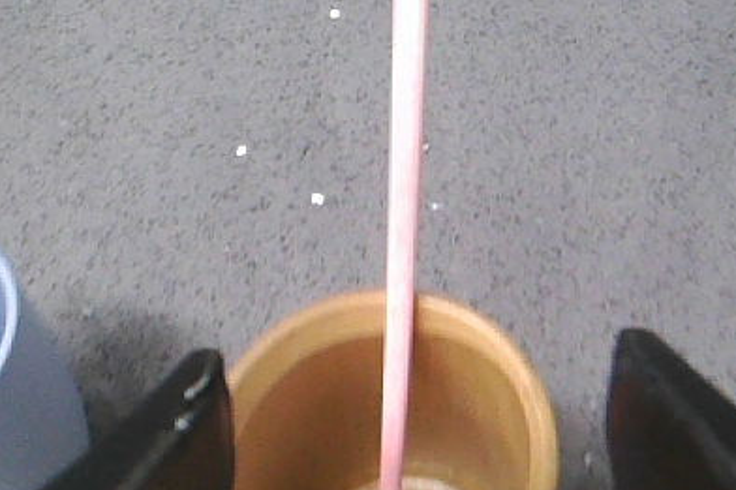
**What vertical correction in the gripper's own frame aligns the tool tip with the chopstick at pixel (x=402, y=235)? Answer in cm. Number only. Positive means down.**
+2.2

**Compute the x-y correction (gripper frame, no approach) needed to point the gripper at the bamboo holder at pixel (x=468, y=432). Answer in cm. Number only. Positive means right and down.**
(+1.2, +9.7)

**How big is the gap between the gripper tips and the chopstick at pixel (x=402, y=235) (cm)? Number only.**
9.9

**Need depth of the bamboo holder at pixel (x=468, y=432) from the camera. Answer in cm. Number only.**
26.6

